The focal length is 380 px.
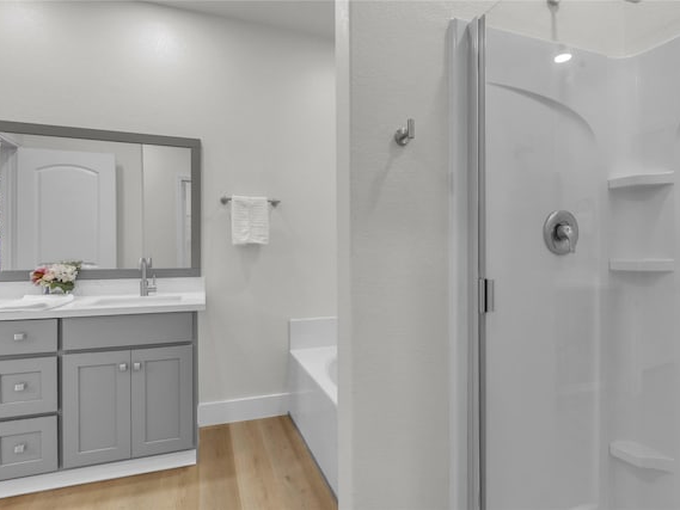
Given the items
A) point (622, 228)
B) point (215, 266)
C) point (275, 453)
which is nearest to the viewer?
point (622, 228)

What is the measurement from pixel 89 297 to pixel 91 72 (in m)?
1.36

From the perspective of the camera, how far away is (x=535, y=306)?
106 cm

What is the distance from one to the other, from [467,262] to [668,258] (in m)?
0.47

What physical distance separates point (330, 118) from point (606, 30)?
1.95m

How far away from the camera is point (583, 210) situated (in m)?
1.06

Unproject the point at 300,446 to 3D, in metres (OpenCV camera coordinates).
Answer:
(-0.23, 1.11, 2.19)

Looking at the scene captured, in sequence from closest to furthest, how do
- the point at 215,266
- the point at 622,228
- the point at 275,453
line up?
the point at 622,228 < the point at 275,453 < the point at 215,266

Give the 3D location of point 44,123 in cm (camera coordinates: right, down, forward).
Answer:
(-173, -77, 217)

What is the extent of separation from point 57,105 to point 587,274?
9.08 ft

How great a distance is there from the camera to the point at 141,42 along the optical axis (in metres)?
2.35

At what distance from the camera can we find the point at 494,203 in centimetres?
105

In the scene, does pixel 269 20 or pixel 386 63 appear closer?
pixel 386 63

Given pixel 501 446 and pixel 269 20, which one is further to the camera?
pixel 269 20

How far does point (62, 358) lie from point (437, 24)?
207 cm

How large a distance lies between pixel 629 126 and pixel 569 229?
0.99ft

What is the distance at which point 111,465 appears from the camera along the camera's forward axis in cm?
187

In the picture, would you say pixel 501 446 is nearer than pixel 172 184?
Yes

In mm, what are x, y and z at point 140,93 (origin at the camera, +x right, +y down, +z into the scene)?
(-1252, -1011, 2343)

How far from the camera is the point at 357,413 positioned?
40.7 inches

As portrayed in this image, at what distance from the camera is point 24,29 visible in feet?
6.98

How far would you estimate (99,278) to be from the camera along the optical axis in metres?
2.25

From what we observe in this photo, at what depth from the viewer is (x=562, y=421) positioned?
108 cm
